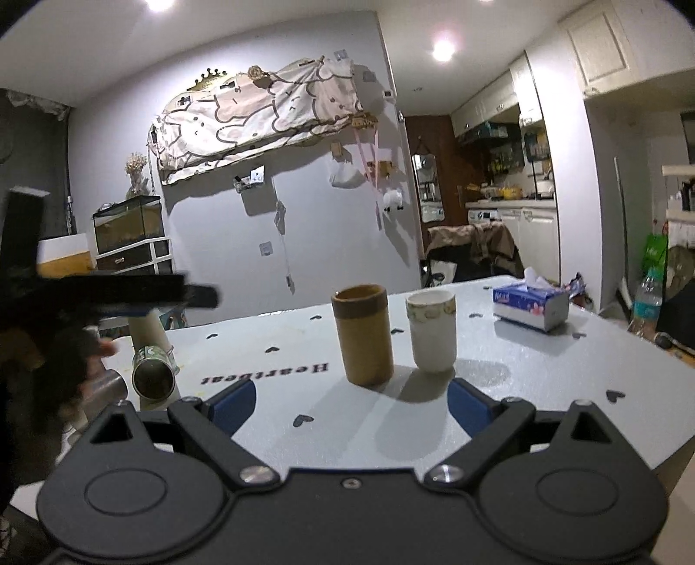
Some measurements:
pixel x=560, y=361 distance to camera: 14 inches
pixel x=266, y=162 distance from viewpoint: 49 inches
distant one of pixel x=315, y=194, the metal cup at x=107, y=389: pixel x=315, y=194
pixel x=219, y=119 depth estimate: 45 inches
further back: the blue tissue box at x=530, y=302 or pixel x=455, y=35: pixel x=455, y=35
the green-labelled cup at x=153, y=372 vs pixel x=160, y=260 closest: the green-labelled cup at x=153, y=372
